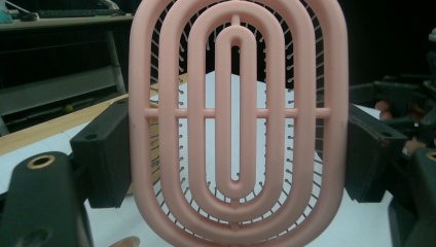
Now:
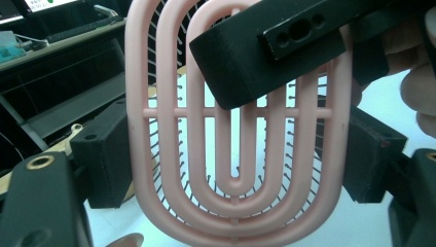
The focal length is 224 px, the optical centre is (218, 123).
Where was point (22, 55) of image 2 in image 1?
[7, 21]
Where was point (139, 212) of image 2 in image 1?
hidden
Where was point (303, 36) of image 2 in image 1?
moved
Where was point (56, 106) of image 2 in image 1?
[27, 84]
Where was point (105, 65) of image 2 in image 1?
[93, 54]
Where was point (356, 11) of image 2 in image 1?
moved
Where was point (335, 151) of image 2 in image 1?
moved
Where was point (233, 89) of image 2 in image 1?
moved
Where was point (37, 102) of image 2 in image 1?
[6, 75]
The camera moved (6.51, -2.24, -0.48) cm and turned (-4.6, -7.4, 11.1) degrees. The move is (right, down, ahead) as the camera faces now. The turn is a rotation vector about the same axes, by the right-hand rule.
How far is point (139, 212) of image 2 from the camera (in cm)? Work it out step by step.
Same point in image 1: hidden, so can't triangulate
Depth by eye ≈ 25.3 cm
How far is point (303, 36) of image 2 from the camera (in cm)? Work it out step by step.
Same point in image 1: it moved, so can't triangulate
Depth by eye ≈ 5.7 cm
